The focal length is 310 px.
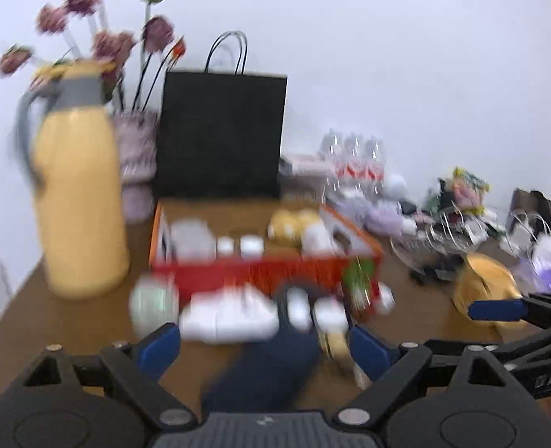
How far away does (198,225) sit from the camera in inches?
20.46

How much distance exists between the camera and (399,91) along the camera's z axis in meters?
0.74

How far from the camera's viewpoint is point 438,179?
2.874 feet

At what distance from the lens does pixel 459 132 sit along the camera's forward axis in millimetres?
830

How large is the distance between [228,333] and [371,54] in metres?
0.75

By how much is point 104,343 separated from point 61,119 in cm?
27.5

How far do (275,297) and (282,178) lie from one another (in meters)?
0.35

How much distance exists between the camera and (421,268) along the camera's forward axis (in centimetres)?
53.4

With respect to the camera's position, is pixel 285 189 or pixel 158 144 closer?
pixel 158 144

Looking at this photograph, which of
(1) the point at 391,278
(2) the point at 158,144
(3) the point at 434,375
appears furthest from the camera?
(2) the point at 158,144

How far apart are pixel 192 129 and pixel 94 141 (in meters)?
0.27

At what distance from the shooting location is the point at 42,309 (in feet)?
1.02

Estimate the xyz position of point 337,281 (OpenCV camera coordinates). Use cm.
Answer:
(8.8, 8.1, 42.2)

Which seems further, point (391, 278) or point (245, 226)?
point (245, 226)

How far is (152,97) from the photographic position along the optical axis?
1.919 feet

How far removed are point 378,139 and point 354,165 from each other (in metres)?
0.12

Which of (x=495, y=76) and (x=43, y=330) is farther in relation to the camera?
(x=495, y=76)

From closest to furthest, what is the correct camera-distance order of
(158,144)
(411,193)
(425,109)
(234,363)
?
(234,363)
(158,144)
(425,109)
(411,193)

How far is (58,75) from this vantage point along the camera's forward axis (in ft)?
0.89

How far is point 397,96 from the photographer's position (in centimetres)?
74.9

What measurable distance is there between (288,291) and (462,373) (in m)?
0.32

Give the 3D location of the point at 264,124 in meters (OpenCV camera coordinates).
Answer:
(-0.021, -0.205, 0.599)

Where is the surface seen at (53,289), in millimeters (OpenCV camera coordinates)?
(-328, 87, 354)
